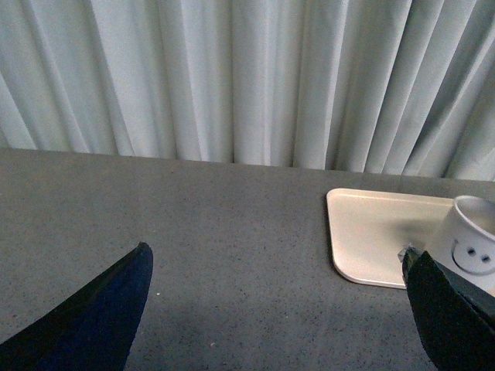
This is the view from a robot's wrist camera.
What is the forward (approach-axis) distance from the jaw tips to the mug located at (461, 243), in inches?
8.4 inches
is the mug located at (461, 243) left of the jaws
no
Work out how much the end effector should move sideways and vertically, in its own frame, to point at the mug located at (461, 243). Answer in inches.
10.0 inches to the right, 6.9 inches down
